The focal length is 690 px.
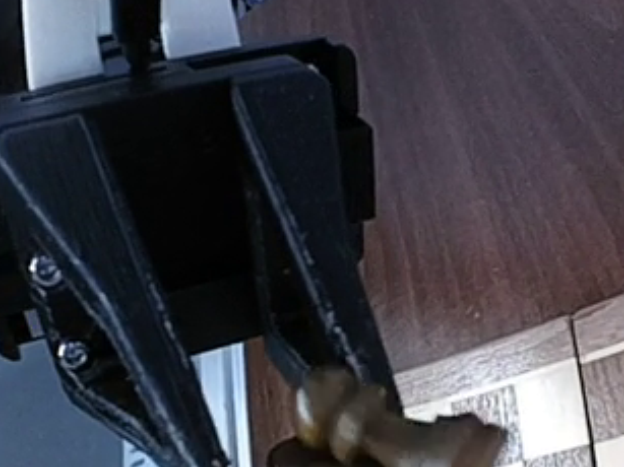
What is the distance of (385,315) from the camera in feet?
1.150

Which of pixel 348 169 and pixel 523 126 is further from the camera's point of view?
pixel 523 126

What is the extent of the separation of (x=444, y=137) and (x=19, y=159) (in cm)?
27.9

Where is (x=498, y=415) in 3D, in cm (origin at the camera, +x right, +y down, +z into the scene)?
(7.3, 7.1, 25.7)

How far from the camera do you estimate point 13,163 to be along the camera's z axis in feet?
0.387

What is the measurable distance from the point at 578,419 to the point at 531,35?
207 mm

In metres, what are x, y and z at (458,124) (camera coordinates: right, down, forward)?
(0.078, -0.058, 0.361)

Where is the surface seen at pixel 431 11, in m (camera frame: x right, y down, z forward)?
(0.075, -0.138, 0.410)

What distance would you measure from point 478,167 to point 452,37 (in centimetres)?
9.4

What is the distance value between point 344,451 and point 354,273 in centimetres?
3.2

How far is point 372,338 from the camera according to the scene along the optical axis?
0.102 meters

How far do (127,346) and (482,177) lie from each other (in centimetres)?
26.6

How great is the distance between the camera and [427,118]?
0.379m

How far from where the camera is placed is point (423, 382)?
287 mm

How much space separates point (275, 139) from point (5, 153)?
0.167ft

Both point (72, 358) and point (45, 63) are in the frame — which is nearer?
point (72, 358)

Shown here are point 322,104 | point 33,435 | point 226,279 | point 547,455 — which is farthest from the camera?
point 33,435

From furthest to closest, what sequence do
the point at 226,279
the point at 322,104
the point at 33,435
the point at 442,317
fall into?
the point at 33,435 > the point at 442,317 > the point at 226,279 > the point at 322,104

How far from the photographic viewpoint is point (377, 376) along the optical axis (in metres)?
0.098

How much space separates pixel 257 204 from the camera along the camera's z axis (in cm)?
13.9

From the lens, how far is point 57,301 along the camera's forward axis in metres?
0.137

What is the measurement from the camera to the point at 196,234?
0.157m

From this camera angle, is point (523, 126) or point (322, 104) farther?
point (523, 126)
